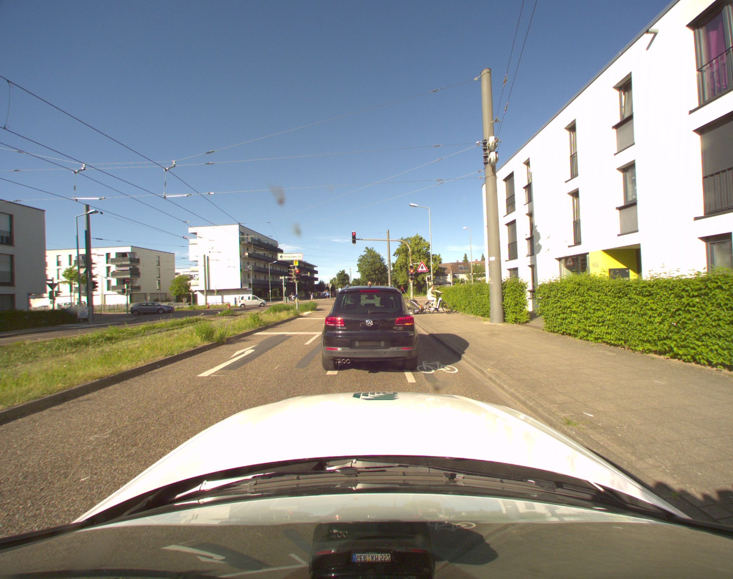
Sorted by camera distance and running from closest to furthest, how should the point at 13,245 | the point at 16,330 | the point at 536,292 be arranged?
the point at 536,292
the point at 16,330
the point at 13,245

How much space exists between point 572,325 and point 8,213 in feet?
114

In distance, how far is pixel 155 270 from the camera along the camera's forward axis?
65.8 meters

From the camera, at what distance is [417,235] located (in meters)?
51.1

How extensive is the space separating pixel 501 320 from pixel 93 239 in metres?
33.2

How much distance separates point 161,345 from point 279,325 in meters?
5.67

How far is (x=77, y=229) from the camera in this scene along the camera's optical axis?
21.7 m

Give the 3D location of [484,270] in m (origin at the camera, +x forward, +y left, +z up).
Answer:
(60.30, -24.80, 3.75)

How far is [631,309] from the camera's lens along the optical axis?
5.59 m

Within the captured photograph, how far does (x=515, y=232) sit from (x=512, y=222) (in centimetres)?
71

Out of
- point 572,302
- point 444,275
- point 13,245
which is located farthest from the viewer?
point 444,275

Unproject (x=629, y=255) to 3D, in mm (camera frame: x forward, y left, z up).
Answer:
(10374, -9742, 1192)

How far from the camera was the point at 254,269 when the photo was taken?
63.1m

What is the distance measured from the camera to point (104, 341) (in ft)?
32.2

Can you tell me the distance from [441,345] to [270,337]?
559 cm

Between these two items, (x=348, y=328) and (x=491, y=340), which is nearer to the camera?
(x=348, y=328)

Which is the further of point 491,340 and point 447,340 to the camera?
point 447,340

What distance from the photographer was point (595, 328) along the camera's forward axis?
21.6 feet

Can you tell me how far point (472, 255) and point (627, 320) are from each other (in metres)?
26.8

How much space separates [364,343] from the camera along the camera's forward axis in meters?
4.67

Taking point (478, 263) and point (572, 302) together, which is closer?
point (572, 302)

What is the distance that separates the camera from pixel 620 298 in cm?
584

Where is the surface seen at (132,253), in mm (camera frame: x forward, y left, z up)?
(60447, 52673, 7472)
